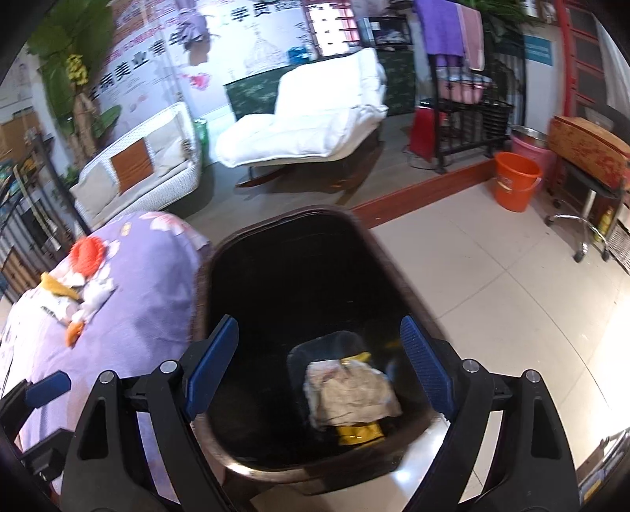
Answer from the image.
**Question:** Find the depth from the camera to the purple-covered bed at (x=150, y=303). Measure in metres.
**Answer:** 0.22 meters

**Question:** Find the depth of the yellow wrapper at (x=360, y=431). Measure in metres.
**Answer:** 0.28 meters

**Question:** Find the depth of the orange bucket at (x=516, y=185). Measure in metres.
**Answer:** 0.91 meters

